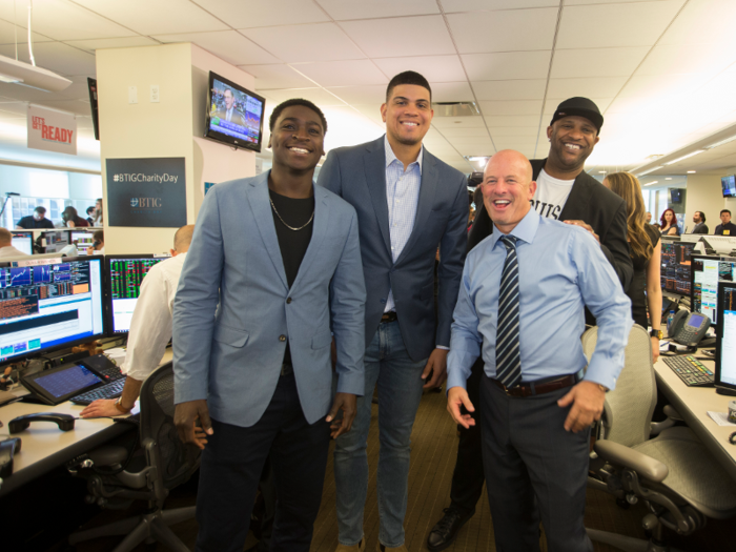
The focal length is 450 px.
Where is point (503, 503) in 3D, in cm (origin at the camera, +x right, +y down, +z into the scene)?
(47, 79, 157)

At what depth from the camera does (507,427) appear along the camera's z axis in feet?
4.95

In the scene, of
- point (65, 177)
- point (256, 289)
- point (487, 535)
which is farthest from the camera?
point (65, 177)

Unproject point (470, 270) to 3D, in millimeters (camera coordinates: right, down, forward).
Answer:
(381, -20, 1679)

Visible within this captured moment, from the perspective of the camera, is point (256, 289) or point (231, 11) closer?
point (256, 289)

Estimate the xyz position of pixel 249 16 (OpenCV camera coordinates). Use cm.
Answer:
(-91, -201, 349)

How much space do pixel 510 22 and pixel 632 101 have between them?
323cm

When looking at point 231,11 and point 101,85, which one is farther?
point 101,85

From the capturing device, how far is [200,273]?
1.32m

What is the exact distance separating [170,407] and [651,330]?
278 cm

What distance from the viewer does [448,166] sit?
1861 millimetres

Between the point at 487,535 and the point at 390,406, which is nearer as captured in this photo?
the point at 390,406

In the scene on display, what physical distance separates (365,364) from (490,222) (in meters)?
0.87

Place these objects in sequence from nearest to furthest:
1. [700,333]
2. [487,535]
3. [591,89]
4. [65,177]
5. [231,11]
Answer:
[487,535] < [700,333] < [231,11] < [591,89] < [65,177]

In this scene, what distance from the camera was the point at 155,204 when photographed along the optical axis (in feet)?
13.5

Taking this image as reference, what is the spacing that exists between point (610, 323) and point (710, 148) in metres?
10.2

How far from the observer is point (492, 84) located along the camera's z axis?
17.0 feet

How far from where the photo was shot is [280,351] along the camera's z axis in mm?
1387

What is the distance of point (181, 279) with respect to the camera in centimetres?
133

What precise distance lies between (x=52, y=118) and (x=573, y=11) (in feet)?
16.3

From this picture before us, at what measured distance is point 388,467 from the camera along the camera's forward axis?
1.82 metres

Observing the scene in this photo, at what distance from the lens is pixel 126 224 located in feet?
13.7

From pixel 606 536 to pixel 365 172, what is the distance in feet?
6.52
